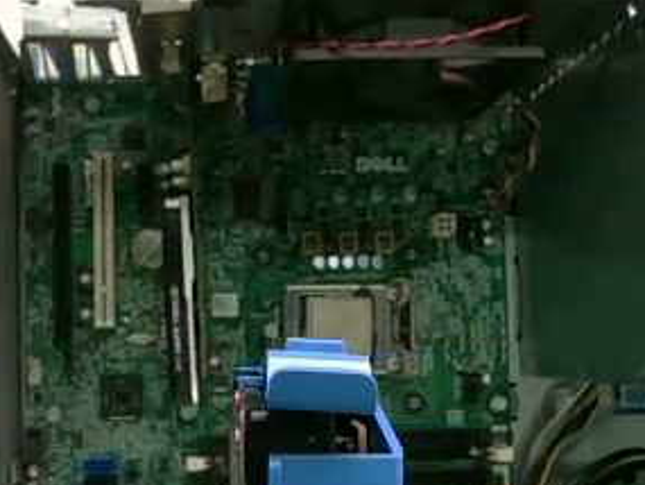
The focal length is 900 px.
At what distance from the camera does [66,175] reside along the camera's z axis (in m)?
0.434

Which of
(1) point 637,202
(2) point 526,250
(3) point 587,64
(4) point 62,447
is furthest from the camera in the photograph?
(2) point 526,250

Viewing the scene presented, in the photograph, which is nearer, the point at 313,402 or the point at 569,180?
the point at 313,402

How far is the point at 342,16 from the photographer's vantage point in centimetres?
32.5

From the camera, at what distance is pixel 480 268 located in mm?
464

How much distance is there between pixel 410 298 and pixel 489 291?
0.042 metres

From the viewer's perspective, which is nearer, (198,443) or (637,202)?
(637,202)

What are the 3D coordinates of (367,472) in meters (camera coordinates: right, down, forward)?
(0.006, 0.033, 0.126)

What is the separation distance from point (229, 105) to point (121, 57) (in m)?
0.068

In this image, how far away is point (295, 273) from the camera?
45.0 cm

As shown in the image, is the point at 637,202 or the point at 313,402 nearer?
the point at 313,402

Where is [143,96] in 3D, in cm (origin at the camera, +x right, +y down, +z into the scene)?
(-9.0, -7.3, 45.2)

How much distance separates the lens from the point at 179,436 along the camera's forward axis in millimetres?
433

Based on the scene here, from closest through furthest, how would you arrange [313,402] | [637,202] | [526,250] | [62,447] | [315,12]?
[313,402], [315,12], [637,202], [62,447], [526,250]

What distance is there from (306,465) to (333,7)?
0.737 ft

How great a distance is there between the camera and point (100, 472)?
0.419 m

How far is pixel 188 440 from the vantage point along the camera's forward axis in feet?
1.421

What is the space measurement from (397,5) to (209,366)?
7.96 inches

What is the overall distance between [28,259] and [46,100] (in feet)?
0.263

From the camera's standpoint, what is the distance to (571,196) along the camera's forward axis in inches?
15.99

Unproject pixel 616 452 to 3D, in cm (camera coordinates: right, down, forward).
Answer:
(14.1, 10.1, 43.5)

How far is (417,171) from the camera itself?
0.465 m

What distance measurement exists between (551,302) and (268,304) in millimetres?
136
